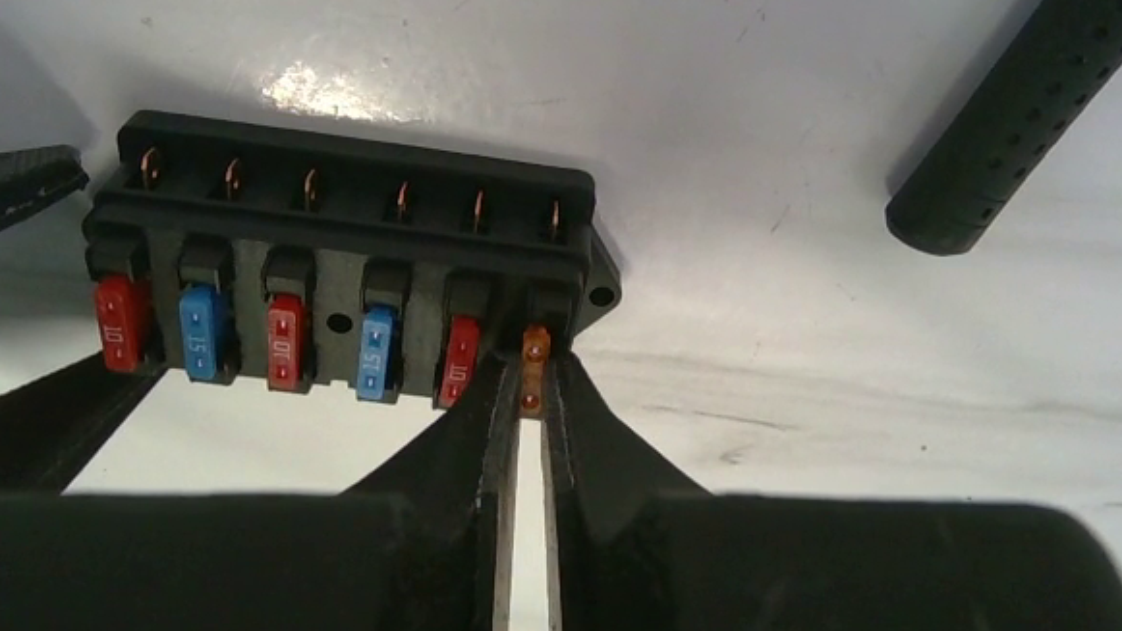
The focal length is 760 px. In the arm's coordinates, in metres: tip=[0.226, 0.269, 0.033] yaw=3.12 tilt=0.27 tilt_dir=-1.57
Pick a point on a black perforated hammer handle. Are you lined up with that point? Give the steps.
Black perforated hammer handle: pixel (1099, 8)
Spot straight below the gripper: (517, 336)
Gap right in the image ≈ 0.100 m
Gap up in the image ≈ 0.064 m
Image right, in the arm's axes = (cos(yaw), sin(yaw)) = (cos(3.12), sin(3.12)) = (-1.000, 0.022)
Image up, in the arm's axes = (-sin(yaw), cos(yaw)) = (-0.022, -1.000)
Move = gap right · image right + gap up · image up = 0.100 · (-1.000, 0.022) + 0.064 · (-0.022, -1.000) = (-0.101, -0.062) m
New position = tip + move = (0.226, 0.269) + (-0.101, -0.062) = (0.125, 0.207) m
Length of the move = √((-0.101)² + (-0.062)²) = 0.119 m
Lined up (within 0.02 m)? 0.119 ≥ 0.02, so no
